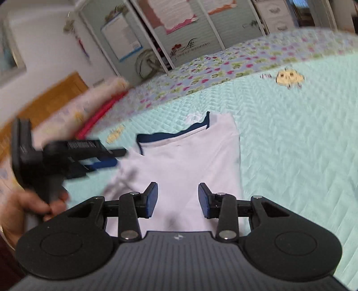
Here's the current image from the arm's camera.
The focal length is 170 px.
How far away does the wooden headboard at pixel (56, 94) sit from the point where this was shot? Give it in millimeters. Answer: 1187 mm
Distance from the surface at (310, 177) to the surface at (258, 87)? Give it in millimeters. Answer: 277 mm
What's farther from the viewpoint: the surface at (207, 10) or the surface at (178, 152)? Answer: the surface at (207, 10)
